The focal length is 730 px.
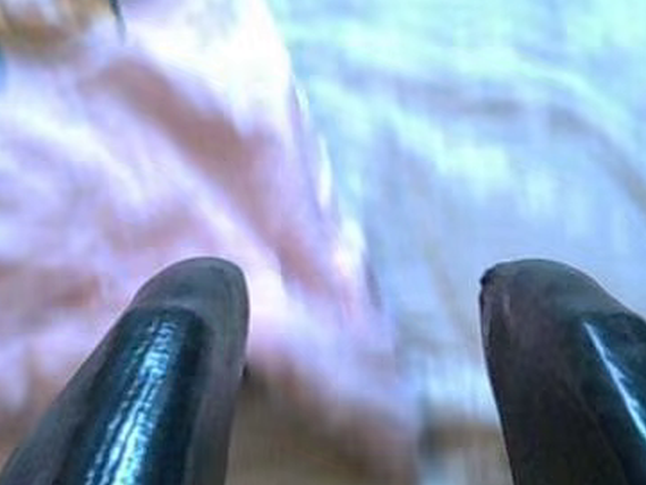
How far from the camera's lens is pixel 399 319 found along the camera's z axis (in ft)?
1.15

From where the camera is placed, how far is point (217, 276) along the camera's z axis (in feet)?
0.29

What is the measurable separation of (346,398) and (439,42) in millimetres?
274

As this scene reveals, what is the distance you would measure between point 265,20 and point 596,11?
0.796 ft

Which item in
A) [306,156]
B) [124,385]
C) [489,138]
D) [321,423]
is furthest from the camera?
[489,138]

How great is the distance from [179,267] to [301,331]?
0.20 m

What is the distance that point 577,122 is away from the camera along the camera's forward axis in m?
0.43

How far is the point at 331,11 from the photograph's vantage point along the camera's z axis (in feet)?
1.56

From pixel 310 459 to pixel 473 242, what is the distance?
0.14 metres

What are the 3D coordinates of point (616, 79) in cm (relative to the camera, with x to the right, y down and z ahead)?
(18.9, -10.5, 45.4)

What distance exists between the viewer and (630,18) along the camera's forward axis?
19.25 inches

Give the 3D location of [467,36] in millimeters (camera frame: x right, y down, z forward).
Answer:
(96, -136, 469)

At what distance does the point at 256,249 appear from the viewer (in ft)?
1.07

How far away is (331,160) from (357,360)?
0.15m

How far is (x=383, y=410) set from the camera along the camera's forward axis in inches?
11.60

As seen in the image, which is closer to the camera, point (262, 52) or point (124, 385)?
point (124, 385)

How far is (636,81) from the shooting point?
454 mm

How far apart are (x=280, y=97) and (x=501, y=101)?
6.03 inches

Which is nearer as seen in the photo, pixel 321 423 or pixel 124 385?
pixel 124 385

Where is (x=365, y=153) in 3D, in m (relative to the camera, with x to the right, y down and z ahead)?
(0.024, -0.052, 0.410)

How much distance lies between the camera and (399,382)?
0.32 meters

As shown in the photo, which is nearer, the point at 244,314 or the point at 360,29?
the point at 244,314

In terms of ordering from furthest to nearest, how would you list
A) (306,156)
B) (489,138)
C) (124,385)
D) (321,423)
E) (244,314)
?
1. (489,138)
2. (306,156)
3. (321,423)
4. (244,314)
5. (124,385)
